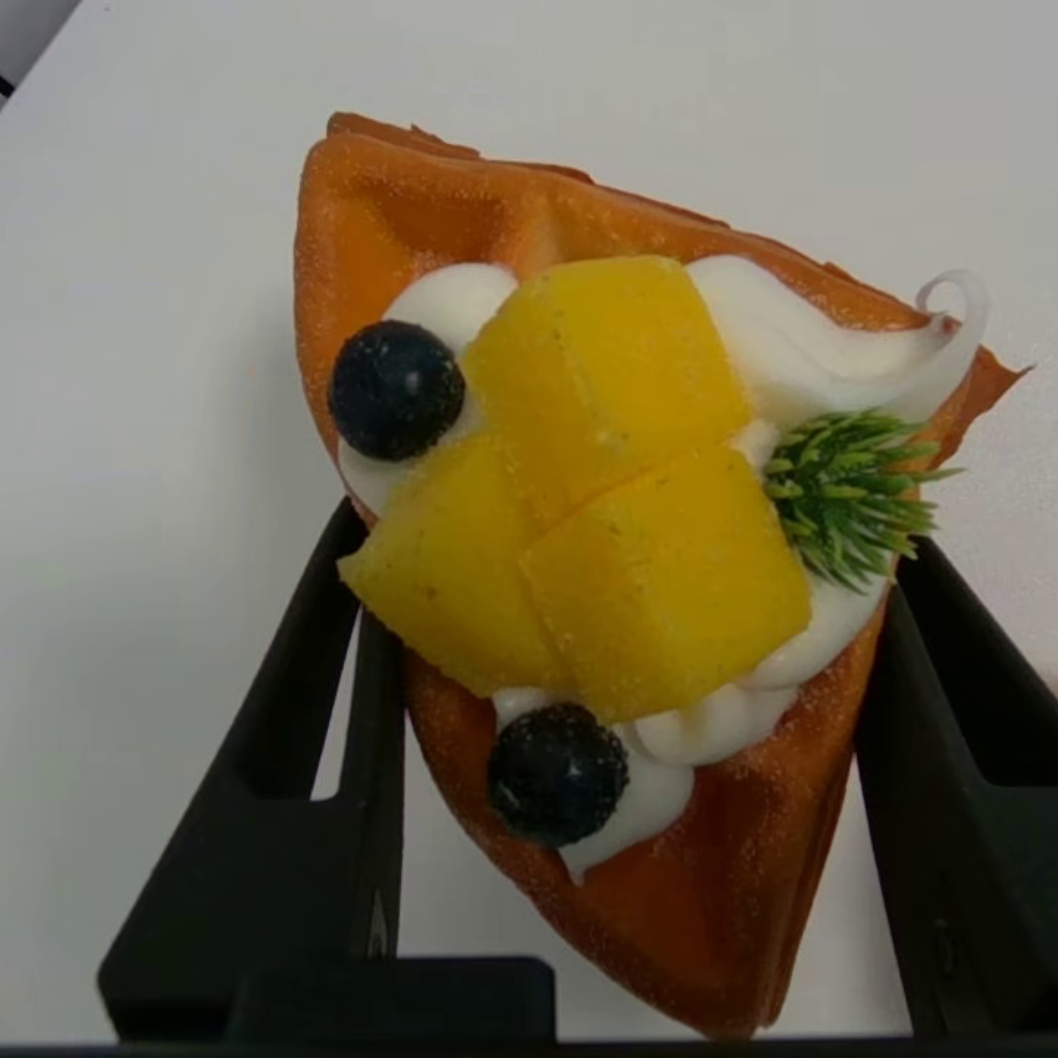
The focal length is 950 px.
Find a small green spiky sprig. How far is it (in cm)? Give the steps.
Location: (841, 479)
Opposite edges: (810, 420), (907, 556)
Apparent span = √((907 - 810)² + (556 - 420)²) = 167 px
True span ≈ 1.7 cm
Distance = focal length · true span / apparent span = 950 · 1.7 / 167 = 9.7 cm
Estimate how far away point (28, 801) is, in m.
0.19
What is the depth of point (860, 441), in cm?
9.4
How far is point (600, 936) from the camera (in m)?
0.11
